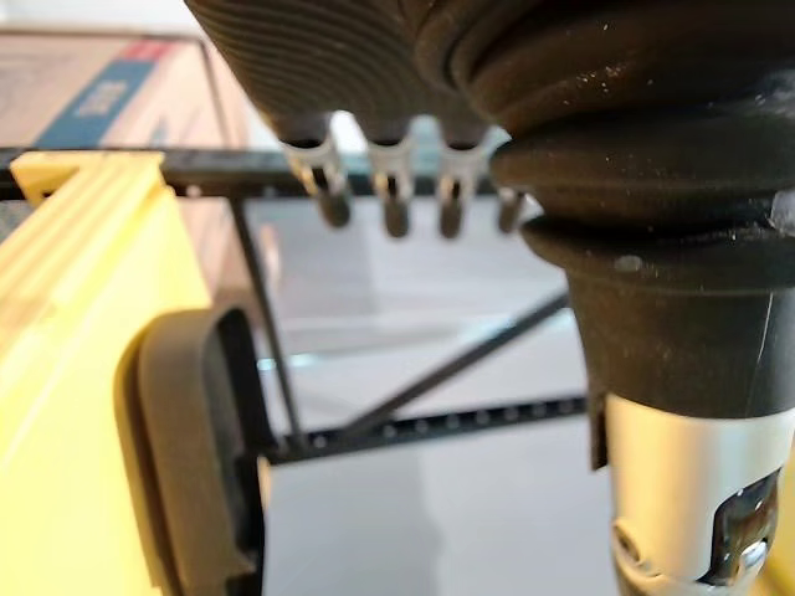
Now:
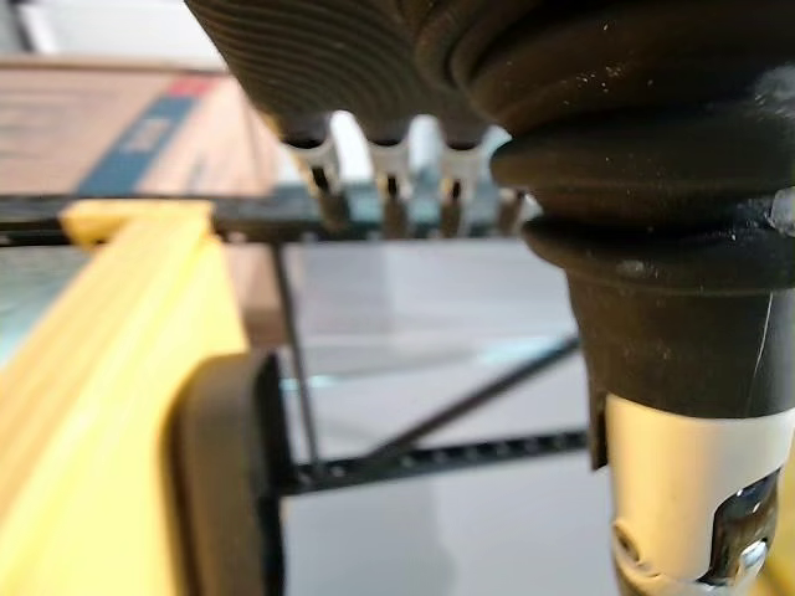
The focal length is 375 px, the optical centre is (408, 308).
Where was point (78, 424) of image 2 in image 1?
[14, 354]
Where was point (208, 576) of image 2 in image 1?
[173, 526]
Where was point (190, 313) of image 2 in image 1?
[145, 264]
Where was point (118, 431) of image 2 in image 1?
[63, 370]
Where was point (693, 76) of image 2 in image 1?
on the gripper
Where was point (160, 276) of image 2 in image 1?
[108, 220]
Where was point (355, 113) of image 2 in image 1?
on the gripper
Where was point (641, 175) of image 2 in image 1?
on the gripper
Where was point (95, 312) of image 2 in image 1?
[35, 253]
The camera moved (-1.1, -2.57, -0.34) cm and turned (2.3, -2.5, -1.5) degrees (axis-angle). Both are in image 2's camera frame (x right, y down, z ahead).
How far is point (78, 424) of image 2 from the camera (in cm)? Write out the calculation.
Same point in image 1: (14, 354)
Lens distortion: small
With the camera's turn undone = (14, 354) rotated by (-2.3, 2.5, 1.5) degrees = (44, 357)
Disparity in y = 357 − 424 = -67 px
Pixels from centre = 357 − 308 = 49 px
Depth = (focal length × move down − pixels from centre × move ahead) ÷ disparity = (375 × (-2.57) − 49 × (-0.34)) ÷ (-67) = (-963.75 − (-16.66)) ÷ (-67) = -947.09 ÷ (-67) = 14.1 cm
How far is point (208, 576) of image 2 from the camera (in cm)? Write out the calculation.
Same point in image 1: (173, 526)
Lens distortion: small
With the camera's turn undone = (173, 526) rotated by (-2.3, 2.5, 1.5) degrees = (184, 534)
Disparity in y = 534 − 576 = -42 px
Pixels from centre = 534 − 308 = 226 px
Depth = (focal length × move down − pixels from centre × move ahead) ÷ disparity = (375 × (-2.57) − 226 × (-0.34)) ÷ (-42) = (-963.75 − (-76.84)) ÷ (-42) = -886.91 ÷ (-42) = 21.1 cm
